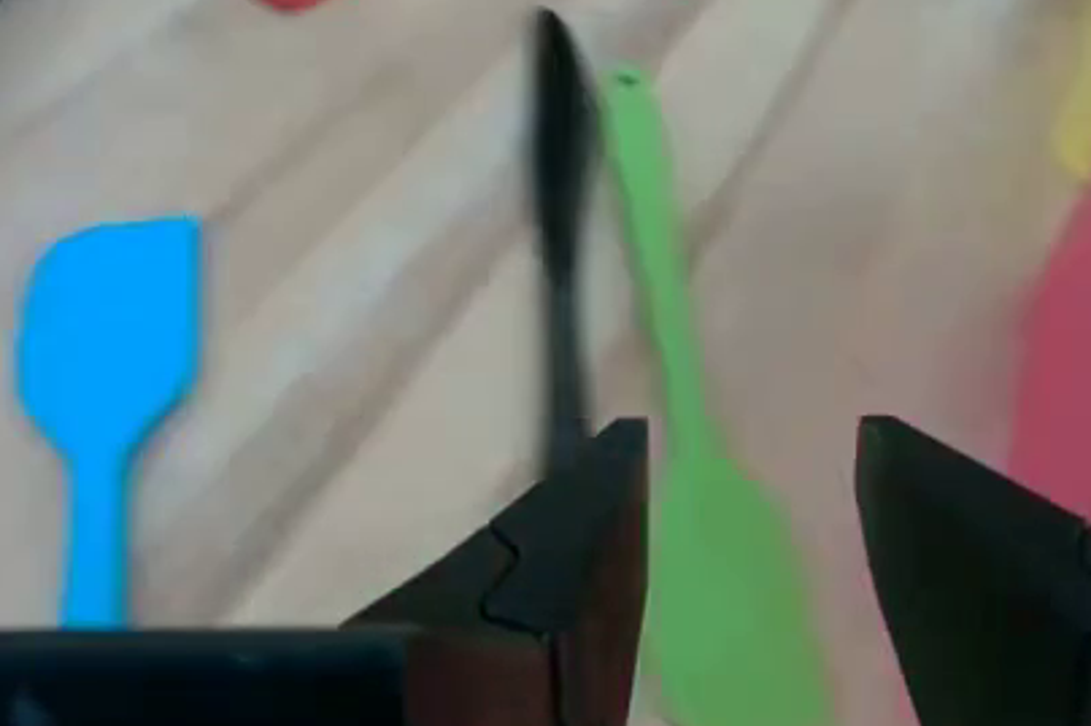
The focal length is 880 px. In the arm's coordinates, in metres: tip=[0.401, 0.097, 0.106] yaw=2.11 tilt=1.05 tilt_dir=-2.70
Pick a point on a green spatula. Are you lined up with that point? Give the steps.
Green spatula: at (730, 638)
Where the gripper would land if lowered straight down: (636, 686)
Offset right in the image: about 0.021 m
Offset up in the image: about 0.011 m
Image right, in the arm's axes = (cos(yaw), sin(yaw)) = (cos(2.11), sin(2.11)) = (-0.513, 0.858)
Image up, in the arm's axes = (-sin(yaw), cos(yaw)) = (-0.858, -0.513)
Move = offset right * image right + offset up * image up = 0.021 * (-0.513, 0.858) + 0.011 * (-0.858, -0.513) = (-0.020, 0.012) m
New position = tip + move = (0.401, 0.097) + (-0.020, 0.012) = (0.381, 0.109) m
Length of the move = sqrt((-0.020)^2 + 0.012^2) = 0.023 m
Lined up (within 0.02 m)? 0.023 >= 0.02, so no
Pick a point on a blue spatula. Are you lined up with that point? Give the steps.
Blue spatula: at (106, 352)
Where the gripper would land if lowered straight down: (636, 686)
Offset right in the image: about -0.130 m
Offset up in the image: about 0.066 m
Image right, in the arm's axes = (cos(yaw), sin(yaw)) = (cos(2.11), sin(2.11)) = (-0.513, 0.858)
Image up, in the arm's axes = (-sin(yaw), cos(yaw)) = (-0.858, -0.513)
Move = offset right * image right + offset up * image up = -0.130 * (-0.513, 0.858) + 0.066 * (-0.858, -0.513) = (0.010, -0.145) m
New position = tip + move = (0.401, 0.097) + (0.010, -0.145) = (0.411, -0.048) m
Length of the move = sqrt(0.010^2 + (-0.145)^2) = 0.145 m
Lined up (within 0.02 m)? 0.145 >= 0.02, so no
